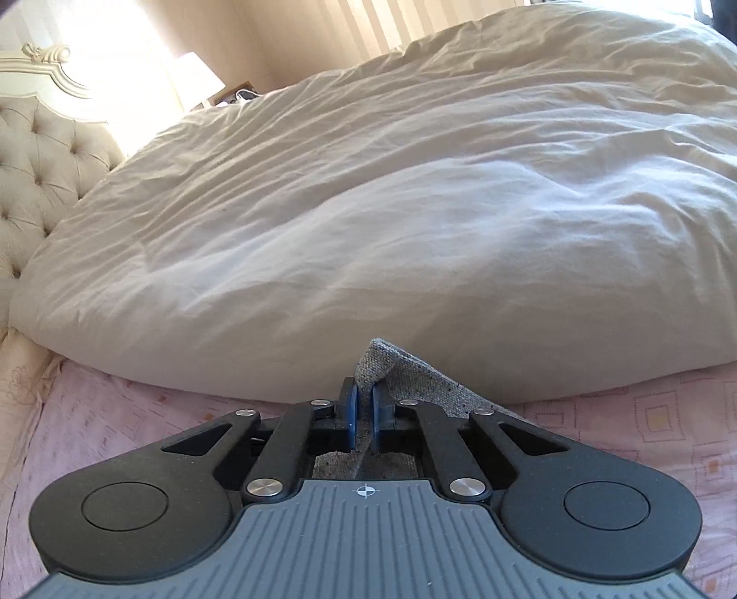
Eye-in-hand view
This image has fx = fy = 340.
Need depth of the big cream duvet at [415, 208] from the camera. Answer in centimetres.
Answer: 19.3 cm
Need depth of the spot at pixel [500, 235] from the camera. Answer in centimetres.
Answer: 15.4 cm
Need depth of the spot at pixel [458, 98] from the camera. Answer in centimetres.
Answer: 33.6 cm
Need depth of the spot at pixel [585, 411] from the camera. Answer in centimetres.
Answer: 15.3 cm
